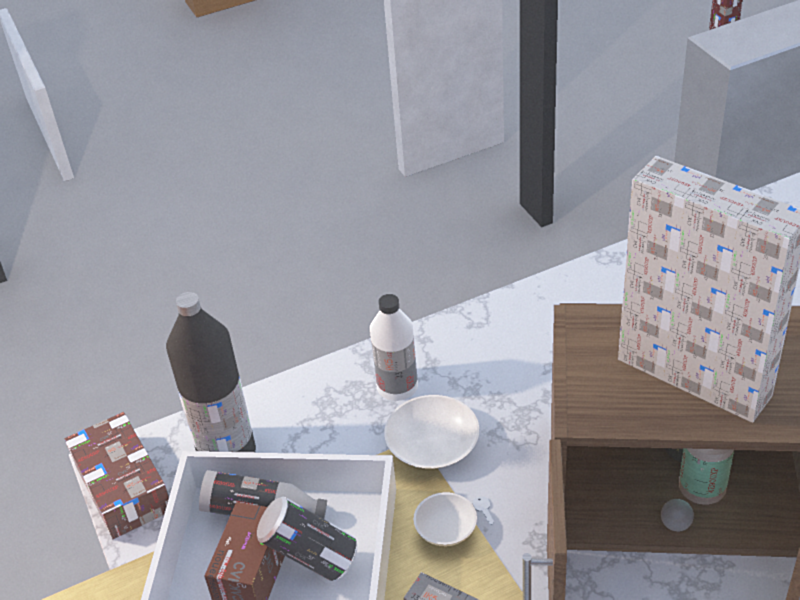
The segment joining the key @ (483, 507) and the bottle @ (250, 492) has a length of 0.3m.
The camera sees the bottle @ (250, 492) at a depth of 1.6m.
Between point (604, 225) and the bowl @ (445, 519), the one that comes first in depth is the bowl @ (445, 519).
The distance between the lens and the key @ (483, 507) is 1.7m.
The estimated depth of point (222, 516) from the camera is 1.7m.
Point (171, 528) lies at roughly 1.6m from the camera.
